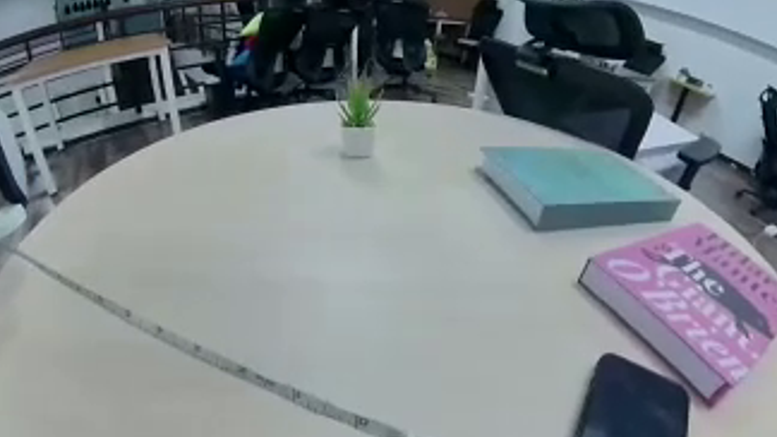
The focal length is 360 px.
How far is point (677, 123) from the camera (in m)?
3.700
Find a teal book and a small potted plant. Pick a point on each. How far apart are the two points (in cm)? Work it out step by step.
Teal book: pixel (559, 186), depth ≈ 42.0 cm
Small potted plant: pixel (358, 106), depth ≈ 47.7 cm
Gap across the image ≈ 28.4 cm
Depth gap = 47.7 − 42.0 = 5.7 cm
Distance = √(gap across the image² + depth gap²) = √(28.4² + 5.7²) = 29.0 cm
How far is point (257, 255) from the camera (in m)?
0.324
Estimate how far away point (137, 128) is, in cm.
257.5
